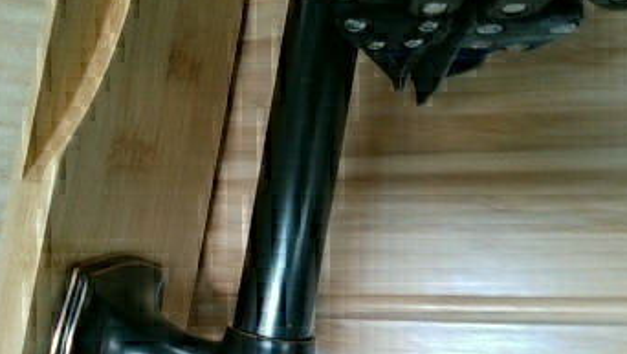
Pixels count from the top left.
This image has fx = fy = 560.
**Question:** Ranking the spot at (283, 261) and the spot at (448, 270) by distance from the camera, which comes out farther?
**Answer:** My answer is the spot at (448, 270).

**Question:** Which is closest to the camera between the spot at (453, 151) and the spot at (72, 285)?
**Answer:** It looks like the spot at (72, 285) is nearer.

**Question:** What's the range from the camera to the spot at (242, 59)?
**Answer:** I'd estimate 232 mm.

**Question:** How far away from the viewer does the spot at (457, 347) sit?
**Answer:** Estimated at 212 mm.

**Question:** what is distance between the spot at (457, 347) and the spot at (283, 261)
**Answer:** They're about 99 mm apart.

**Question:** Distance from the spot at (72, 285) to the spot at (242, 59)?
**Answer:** ~117 mm

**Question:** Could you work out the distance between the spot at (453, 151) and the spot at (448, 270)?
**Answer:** Roughly 45 mm.

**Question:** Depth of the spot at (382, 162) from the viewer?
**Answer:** The depth is 221 mm.

